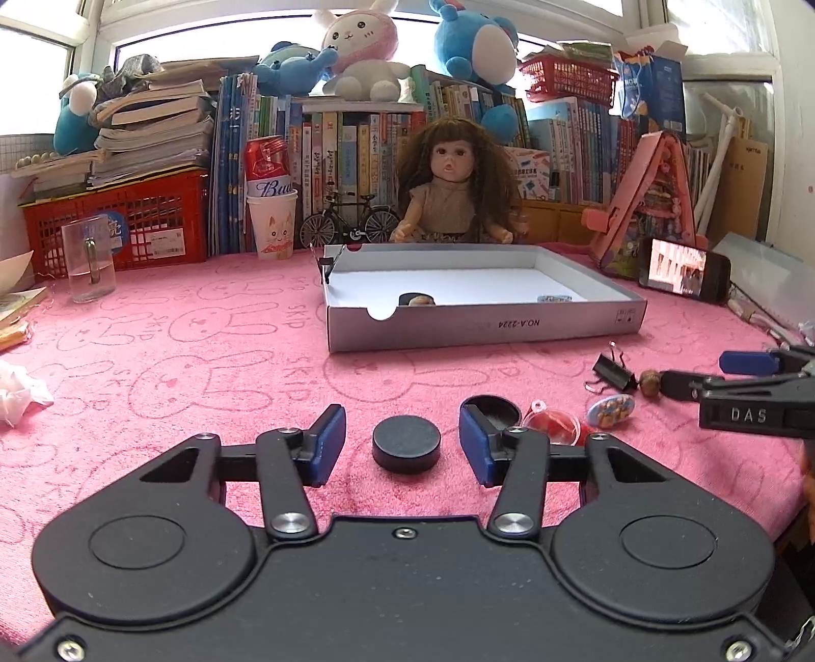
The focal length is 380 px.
Which way the doll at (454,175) moves to reach the paper cup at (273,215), left or right in the image: left.
For the black cap at (406,442) to end up where the paper cup at (273,215) is, the camera-frame move is 18.9 centimetres to the left, 21.0 centimetres up and 33.2 centimetres forward.
Moving the doll over to the phone requires a horizontal shift in the frame to the right.
In image terms, the vertical direction the black cap at (406,442) must move to reach the phone is up.
Along the image's vertical axis, the doll is displaced from the black cap at (406,442) in this direction: up.
Pushing the doll to the black cap at (406,442) moves it, in depth from the camera, closer
